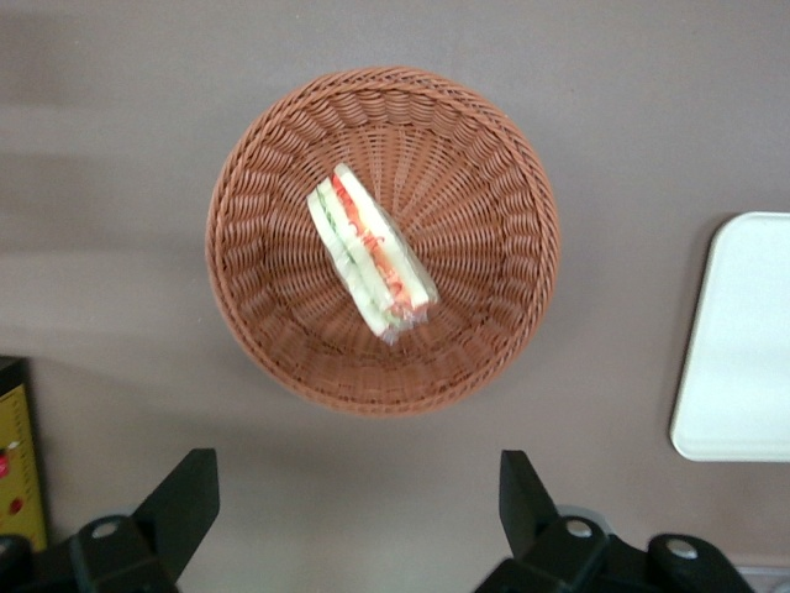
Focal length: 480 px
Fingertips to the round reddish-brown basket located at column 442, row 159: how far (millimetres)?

309 millimetres

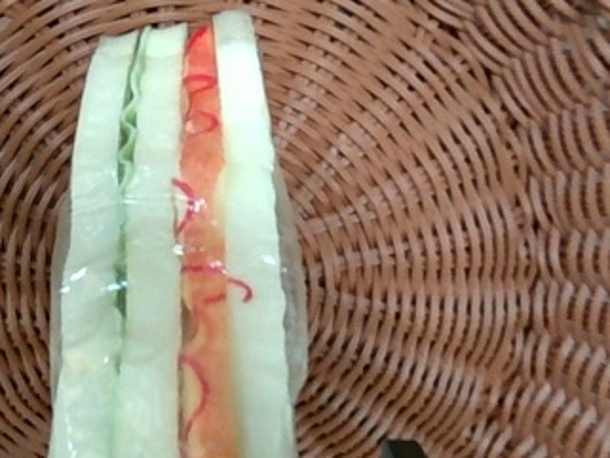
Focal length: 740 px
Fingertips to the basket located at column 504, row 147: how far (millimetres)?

143 millimetres

